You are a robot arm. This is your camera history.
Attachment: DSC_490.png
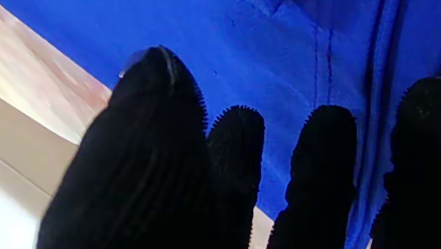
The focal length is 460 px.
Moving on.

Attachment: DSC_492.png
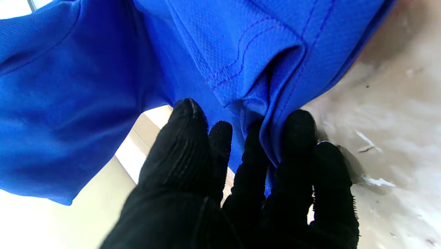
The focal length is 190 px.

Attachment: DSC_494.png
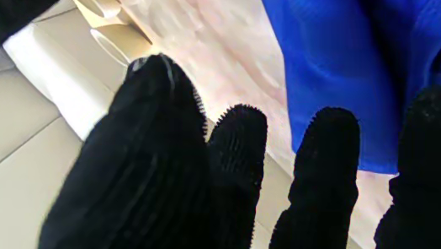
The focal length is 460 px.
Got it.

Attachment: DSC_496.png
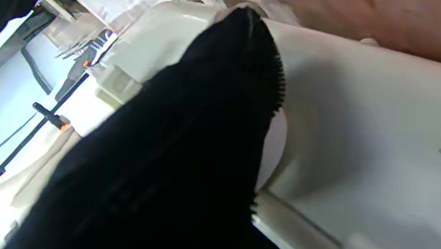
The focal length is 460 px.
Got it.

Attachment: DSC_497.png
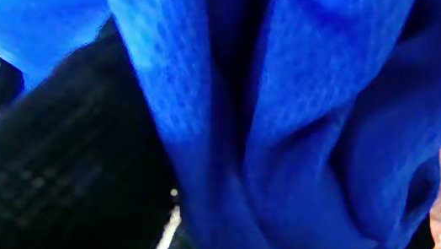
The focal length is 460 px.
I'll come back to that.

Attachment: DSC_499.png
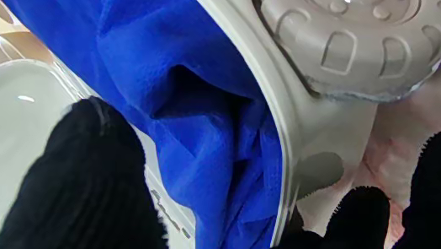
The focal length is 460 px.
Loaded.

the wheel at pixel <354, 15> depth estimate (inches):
4.6
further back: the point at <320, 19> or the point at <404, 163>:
point at <404, 163>
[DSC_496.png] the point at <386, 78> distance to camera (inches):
4.6
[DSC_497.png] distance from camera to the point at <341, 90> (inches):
2.4
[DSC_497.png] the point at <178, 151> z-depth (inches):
2.6
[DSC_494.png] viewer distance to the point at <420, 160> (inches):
4.3
